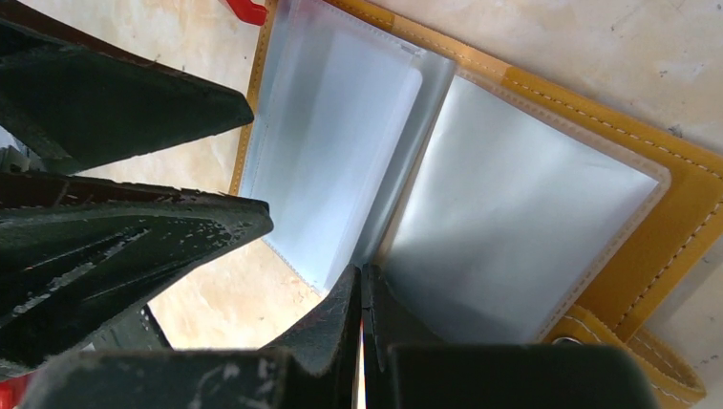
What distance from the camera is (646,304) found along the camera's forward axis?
0.092 meters

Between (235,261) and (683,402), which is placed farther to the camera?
(235,261)

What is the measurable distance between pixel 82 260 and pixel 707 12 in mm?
158

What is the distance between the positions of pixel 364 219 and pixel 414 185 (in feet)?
0.070

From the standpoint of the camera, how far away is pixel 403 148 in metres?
0.124

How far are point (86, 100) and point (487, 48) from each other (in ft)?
0.424

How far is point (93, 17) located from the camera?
0.284 meters

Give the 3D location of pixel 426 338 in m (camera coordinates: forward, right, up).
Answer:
(0.081, 0.013, -0.027)

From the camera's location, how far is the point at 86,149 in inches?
6.06

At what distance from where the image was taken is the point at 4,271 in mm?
106

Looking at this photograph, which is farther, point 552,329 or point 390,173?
point 390,173

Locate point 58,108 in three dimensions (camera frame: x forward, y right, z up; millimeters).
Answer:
(139, -100, 32)

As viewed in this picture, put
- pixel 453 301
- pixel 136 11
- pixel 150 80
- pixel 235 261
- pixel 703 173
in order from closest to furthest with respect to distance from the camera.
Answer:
1. pixel 703 173
2. pixel 453 301
3. pixel 150 80
4. pixel 235 261
5. pixel 136 11

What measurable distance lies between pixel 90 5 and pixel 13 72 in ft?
0.656

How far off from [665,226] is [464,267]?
0.048m

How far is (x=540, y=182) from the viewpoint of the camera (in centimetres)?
9.9

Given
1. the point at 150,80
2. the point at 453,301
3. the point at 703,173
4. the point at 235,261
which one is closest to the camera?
the point at 703,173

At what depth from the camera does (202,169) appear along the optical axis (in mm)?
223

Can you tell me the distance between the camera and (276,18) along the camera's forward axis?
0.154 meters

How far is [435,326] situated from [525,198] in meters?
0.048

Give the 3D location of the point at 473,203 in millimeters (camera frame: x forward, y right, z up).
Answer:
(112, 30, 0)

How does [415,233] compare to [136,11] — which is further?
[136,11]

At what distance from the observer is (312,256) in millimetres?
154
